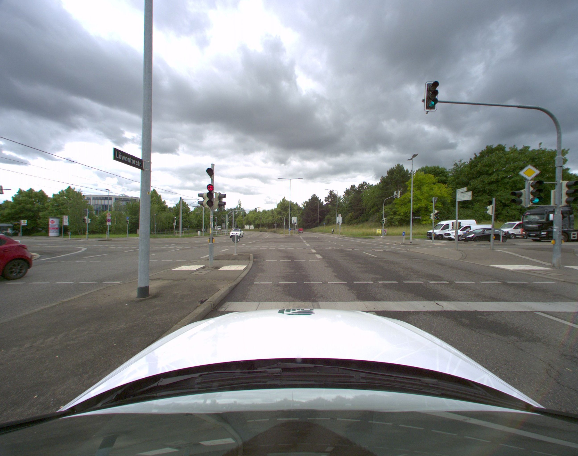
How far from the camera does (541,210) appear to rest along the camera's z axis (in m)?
21.9

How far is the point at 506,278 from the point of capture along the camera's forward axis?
629cm

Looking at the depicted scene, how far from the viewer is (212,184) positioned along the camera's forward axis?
8110mm

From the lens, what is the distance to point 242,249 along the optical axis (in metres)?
15.3

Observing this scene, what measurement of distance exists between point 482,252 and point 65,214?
6708 cm

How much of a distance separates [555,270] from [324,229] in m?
69.7

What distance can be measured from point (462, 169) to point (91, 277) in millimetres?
68030

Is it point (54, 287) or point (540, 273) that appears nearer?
point (54, 287)

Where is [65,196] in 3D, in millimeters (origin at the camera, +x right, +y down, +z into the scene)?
(-55775, -7446, 53110)

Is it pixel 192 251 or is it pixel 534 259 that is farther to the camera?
pixel 192 251

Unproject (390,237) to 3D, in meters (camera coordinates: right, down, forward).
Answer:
(15.25, 1.64, 33.71)

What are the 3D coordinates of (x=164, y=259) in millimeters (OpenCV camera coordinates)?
(-6341, 1606, 10679)

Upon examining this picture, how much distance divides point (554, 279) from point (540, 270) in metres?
1.54

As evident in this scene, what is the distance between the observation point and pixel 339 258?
1043 centimetres

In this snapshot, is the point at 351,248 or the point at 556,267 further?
the point at 351,248

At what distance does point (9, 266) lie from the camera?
6.47 metres

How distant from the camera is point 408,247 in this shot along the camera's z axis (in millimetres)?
15849

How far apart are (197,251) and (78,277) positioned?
7.52 m

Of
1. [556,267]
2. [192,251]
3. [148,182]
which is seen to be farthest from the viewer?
[192,251]

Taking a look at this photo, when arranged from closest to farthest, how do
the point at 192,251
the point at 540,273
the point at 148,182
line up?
the point at 148,182 → the point at 540,273 → the point at 192,251

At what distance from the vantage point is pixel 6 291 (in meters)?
5.33

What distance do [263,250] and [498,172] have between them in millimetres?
51083

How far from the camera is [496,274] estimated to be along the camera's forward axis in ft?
22.4
